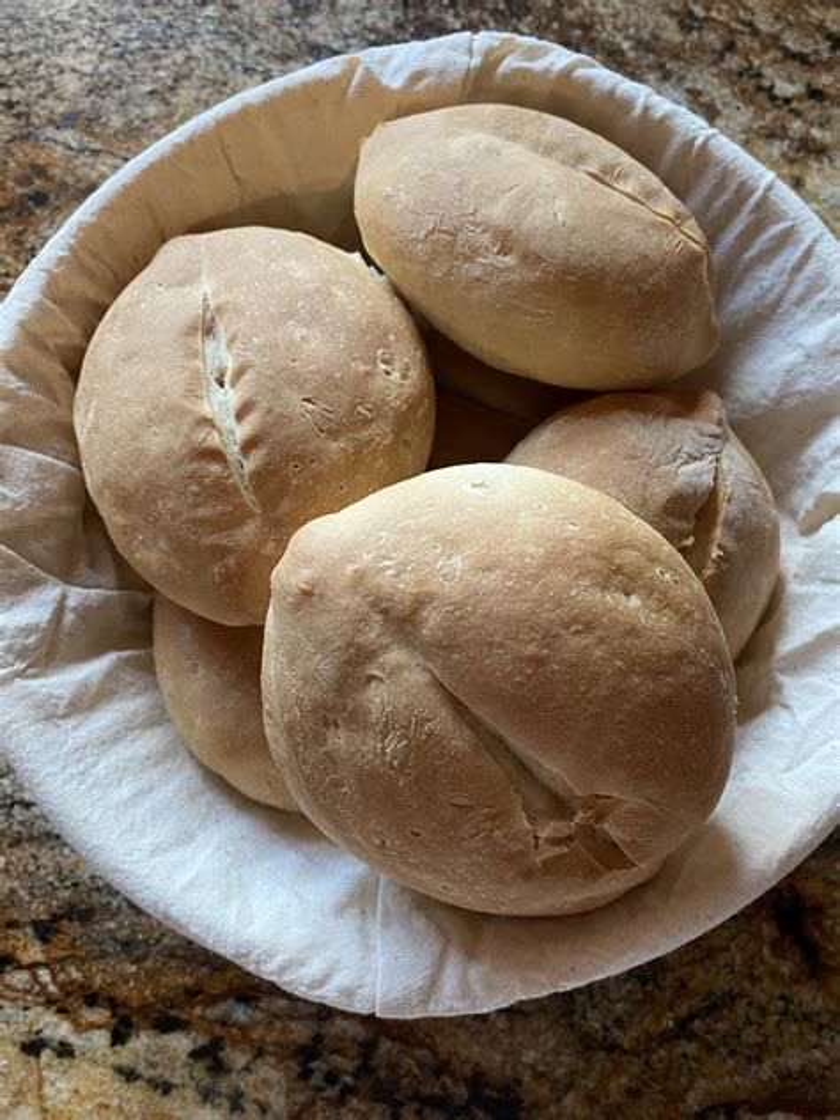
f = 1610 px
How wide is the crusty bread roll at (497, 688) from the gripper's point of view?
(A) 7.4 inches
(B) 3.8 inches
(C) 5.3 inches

B

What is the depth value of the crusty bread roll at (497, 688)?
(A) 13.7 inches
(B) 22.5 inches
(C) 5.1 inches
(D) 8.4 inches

A

